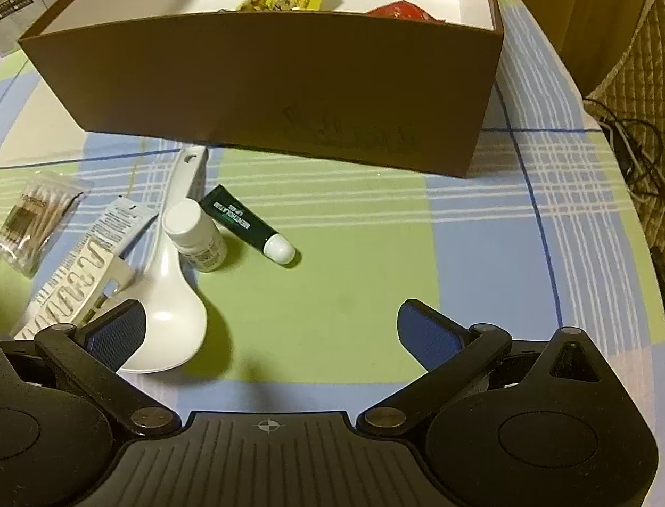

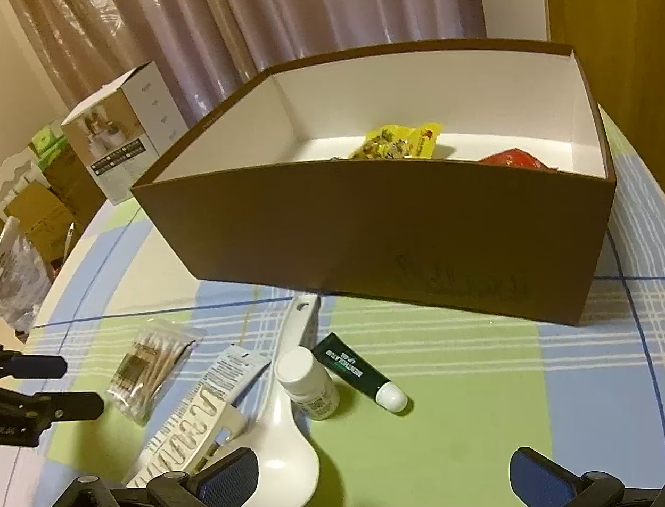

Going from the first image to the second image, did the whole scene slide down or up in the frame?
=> down
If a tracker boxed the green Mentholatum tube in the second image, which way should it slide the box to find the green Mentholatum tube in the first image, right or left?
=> left
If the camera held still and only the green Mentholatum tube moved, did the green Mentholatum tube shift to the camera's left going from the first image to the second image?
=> no
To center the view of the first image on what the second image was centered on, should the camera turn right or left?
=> left
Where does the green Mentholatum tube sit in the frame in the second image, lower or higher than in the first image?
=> lower
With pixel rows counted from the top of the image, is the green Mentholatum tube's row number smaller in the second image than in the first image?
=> no
